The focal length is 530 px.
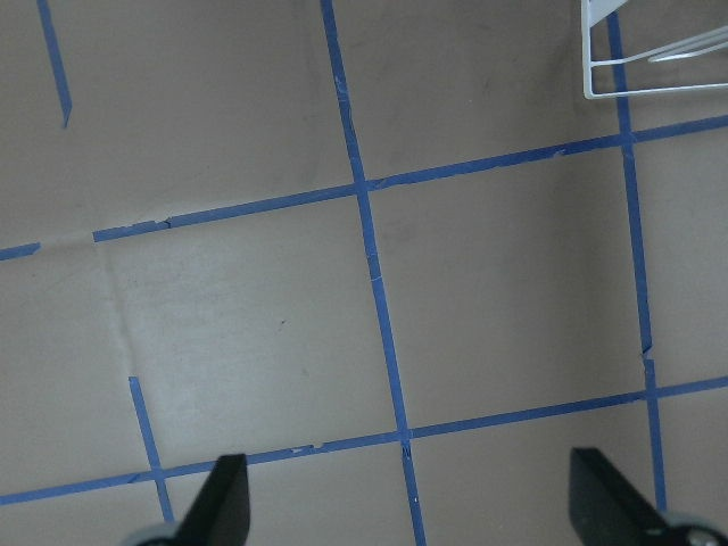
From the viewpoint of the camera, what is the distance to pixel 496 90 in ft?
1.511

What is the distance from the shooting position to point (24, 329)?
0.503 meters

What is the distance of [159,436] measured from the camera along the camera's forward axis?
517 millimetres

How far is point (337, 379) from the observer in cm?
50.5

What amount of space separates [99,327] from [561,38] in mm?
492

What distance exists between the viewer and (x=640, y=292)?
486mm

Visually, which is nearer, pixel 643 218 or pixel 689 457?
pixel 643 218

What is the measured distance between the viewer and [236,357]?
1.651 feet

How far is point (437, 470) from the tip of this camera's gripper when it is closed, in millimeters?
385

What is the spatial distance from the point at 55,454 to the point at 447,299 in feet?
1.360

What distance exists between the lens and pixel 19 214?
486 mm

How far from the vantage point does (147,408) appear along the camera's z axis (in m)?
0.512

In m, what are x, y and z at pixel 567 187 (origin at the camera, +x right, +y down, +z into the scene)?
(0.179, -0.077, 0.472)

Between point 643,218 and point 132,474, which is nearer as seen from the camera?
point 643,218

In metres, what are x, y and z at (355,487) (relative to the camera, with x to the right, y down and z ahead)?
(-0.011, 0.211, 0.521)

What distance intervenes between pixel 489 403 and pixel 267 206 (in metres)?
0.279

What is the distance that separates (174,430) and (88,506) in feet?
0.407

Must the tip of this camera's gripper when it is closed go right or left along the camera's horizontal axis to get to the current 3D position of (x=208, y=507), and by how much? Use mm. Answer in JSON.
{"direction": "left", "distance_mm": 47}

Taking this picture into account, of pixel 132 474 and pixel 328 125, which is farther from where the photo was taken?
pixel 132 474

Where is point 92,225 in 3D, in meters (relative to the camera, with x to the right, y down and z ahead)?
(-0.252, -0.043, 0.486)

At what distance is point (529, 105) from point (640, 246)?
0.163m

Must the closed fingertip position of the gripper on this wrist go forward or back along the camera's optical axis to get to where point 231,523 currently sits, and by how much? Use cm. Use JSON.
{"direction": "back", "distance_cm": 3.2}

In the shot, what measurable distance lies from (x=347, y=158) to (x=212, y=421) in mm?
283

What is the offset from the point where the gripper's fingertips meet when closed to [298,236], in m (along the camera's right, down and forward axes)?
(-0.074, -0.091, 0.324)

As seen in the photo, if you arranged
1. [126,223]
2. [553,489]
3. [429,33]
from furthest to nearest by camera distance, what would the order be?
[553,489] > [126,223] > [429,33]

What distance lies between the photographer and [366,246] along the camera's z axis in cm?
48.4

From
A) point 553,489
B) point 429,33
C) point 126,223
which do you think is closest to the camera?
point 429,33
